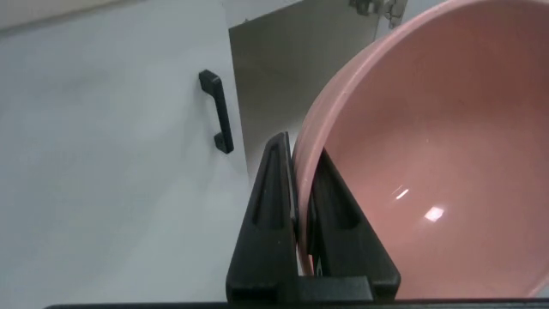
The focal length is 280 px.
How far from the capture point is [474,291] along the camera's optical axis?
0.453 ft

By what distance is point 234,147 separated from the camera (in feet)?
1.248

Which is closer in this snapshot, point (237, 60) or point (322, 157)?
point (322, 157)

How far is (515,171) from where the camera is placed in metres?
0.146

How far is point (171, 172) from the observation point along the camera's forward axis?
0.319 metres

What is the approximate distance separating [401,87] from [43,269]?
336mm

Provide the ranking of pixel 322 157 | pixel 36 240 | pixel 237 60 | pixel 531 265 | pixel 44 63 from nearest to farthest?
pixel 322 157
pixel 531 265
pixel 44 63
pixel 36 240
pixel 237 60

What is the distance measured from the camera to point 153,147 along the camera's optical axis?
0.284 metres

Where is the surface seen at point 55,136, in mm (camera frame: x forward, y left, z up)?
(213, 167, 16)

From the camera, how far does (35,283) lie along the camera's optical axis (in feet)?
0.868

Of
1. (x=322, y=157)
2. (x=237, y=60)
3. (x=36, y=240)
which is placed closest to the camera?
(x=322, y=157)

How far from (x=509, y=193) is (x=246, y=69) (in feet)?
2.399

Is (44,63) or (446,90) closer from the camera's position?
(446,90)

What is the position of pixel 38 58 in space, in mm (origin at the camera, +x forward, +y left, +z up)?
(182, 153, 65)

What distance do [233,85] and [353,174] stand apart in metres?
0.219

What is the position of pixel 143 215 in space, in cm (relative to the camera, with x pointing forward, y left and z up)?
(32.1, 14.8, -6.6)

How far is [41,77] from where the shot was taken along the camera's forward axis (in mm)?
188

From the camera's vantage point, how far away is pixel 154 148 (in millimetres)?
285

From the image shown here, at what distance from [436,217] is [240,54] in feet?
2.595

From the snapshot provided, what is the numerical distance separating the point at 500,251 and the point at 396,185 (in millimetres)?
60

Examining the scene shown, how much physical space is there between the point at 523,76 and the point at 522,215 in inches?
2.75

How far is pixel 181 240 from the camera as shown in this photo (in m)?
0.398
